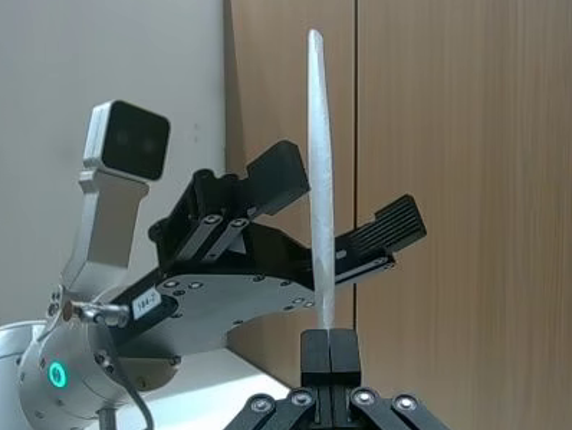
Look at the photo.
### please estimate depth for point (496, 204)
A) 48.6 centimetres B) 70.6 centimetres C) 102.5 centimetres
A)

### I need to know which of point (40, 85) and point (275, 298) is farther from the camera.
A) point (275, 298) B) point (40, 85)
B)

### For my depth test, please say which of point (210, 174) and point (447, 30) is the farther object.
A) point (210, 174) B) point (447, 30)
B)

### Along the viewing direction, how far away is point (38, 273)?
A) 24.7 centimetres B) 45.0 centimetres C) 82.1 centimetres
C)

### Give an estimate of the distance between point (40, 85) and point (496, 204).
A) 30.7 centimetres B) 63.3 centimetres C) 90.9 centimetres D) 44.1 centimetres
B)

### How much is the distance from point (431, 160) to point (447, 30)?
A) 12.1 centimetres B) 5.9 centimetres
A)

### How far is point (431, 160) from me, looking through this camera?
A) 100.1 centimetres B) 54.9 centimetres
B)

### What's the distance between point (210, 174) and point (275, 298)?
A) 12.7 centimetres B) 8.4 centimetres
B)

